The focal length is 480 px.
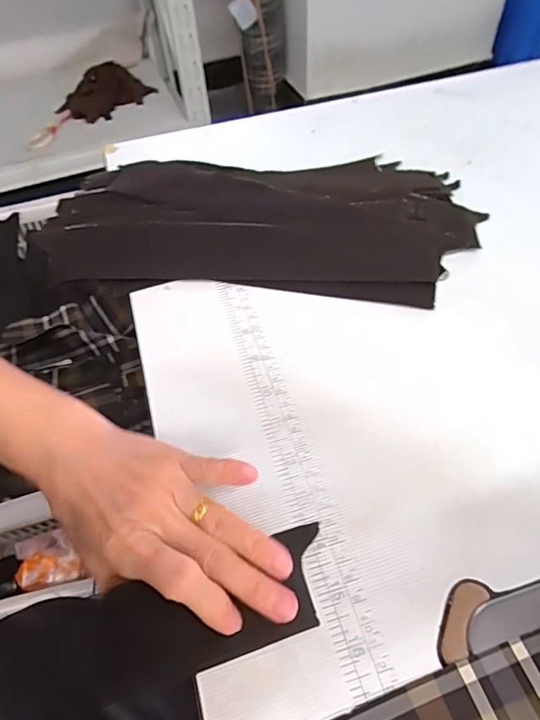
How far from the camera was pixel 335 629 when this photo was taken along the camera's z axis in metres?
0.232

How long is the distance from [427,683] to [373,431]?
129 mm

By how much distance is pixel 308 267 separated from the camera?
0.368 m

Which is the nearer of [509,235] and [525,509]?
[525,509]

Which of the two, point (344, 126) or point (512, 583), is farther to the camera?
point (344, 126)

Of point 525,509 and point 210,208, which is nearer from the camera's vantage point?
point 525,509

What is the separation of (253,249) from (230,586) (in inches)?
9.73

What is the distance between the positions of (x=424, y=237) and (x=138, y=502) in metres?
0.291

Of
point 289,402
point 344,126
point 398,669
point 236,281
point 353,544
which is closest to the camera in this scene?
point 398,669

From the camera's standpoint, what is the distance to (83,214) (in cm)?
40.6

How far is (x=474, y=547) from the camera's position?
0.828ft

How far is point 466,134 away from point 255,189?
244 mm

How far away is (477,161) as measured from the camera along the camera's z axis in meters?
0.468

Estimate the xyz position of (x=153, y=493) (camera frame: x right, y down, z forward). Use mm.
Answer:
(-59, 68, 245)

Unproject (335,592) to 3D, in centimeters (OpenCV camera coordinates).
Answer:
(3.3, 11.7, 24.2)

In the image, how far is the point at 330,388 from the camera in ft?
1.033

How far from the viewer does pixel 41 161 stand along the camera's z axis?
4.989ft

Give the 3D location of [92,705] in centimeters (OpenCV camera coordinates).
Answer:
(-11.9, 23.2, 32.3)

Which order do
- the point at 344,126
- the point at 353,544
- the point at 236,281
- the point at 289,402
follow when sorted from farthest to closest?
the point at 344,126
the point at 236,281
the point at 289,402
the point at 353,544

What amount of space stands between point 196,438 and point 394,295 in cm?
17.9

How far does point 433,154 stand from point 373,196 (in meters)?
0.119

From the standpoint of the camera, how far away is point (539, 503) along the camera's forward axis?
0.866 feet

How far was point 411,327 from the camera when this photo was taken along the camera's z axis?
1.127ft
